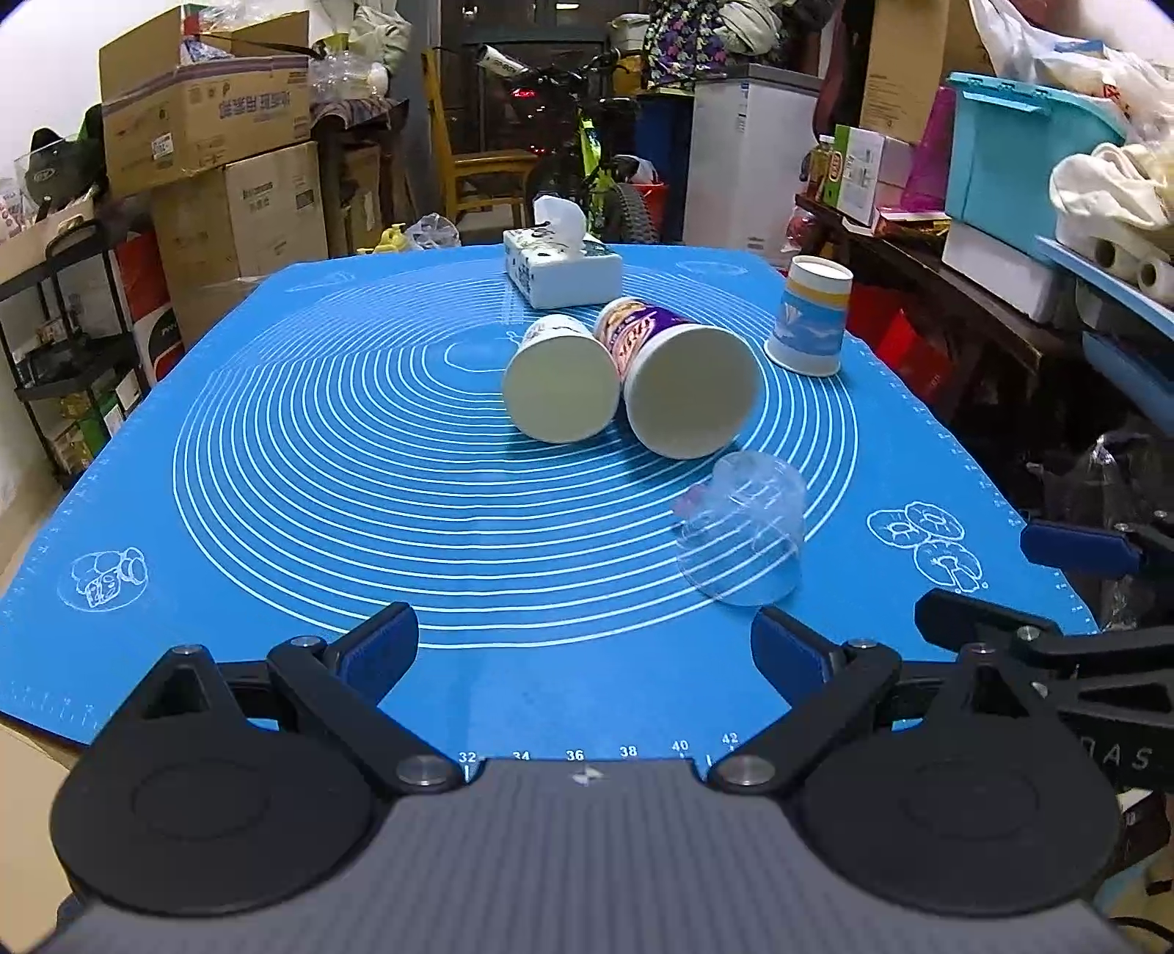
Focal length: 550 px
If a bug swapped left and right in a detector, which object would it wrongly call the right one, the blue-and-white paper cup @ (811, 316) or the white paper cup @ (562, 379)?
the white paper cup
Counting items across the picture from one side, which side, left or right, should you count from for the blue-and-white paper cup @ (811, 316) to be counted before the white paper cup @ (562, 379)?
right
